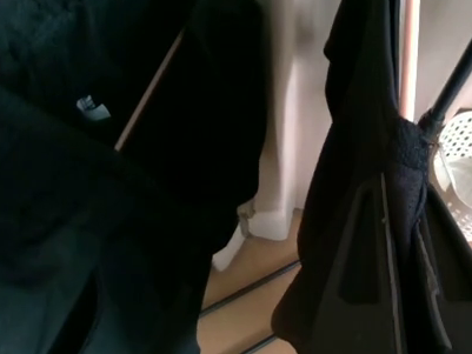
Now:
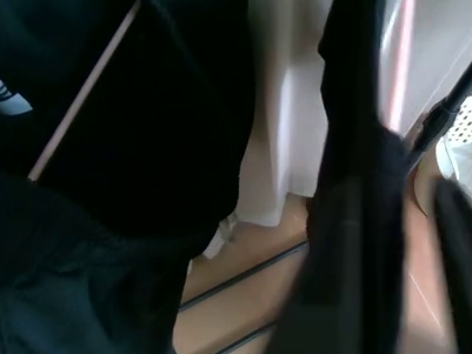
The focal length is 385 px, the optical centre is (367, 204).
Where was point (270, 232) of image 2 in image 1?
[277, 246]
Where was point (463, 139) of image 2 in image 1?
[460, 153]
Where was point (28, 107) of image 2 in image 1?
[108, 114]
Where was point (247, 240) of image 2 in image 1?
[256, 253]
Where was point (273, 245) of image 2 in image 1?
[280, 258]
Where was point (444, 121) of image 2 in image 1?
[432, 129]
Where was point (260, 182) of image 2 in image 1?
[270, 195]
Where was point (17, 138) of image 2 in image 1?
[96, 136]
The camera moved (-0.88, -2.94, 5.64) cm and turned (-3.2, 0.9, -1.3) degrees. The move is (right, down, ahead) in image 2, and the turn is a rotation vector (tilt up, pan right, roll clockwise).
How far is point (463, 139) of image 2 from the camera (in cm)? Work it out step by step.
Same point in image 1: (460, 153)
Lens distortion: small
Without the rotation = (460, 153) rotated by (3.2, -0.9, 1.3) degrees = (456, 133)
Parallax in x = 456 − 463 = -7 px, too small to triangulate
Depth ≈ 131.7 cm
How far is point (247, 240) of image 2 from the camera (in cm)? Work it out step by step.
Same point in image 1: (256, 253)
Lens distortion: small
Without the rotation = (256, 253) rotated by (3.2, -0.9, 1.3) degrees = (249, 229)
Parallax in y = 229 − 240 = -11 px
Pixels from centre = 229 − 204 = 25 px
Depth = (focal length × move down − pixels from centre × move ahead) / parallax = (385 × (-2.94) − 25 × 5.64) / (-11) = (-1131.9 − 141) / (-11) = -1272.9 / (-11) = 115.7 cm
